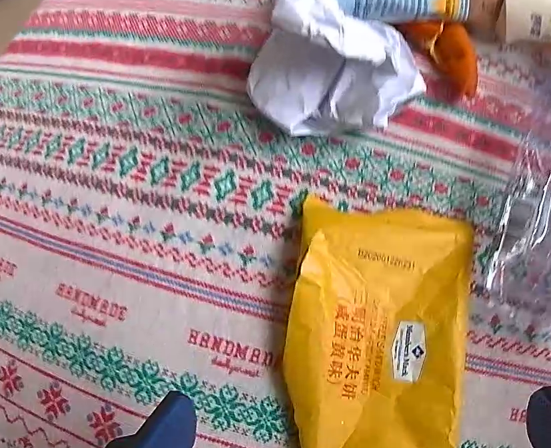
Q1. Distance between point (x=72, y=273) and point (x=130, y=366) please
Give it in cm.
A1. Around 5.2 cm, point to point.

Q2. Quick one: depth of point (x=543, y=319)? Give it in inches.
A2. The depth is 6.2 in.

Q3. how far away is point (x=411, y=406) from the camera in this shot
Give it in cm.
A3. Looks like 13.8 cm.

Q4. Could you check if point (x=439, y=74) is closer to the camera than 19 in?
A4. yes

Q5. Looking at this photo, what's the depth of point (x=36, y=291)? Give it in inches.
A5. About 6.8 in from the camera.

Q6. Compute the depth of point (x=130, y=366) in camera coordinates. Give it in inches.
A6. The camera is 6.3 in from point (x=130, y=366).

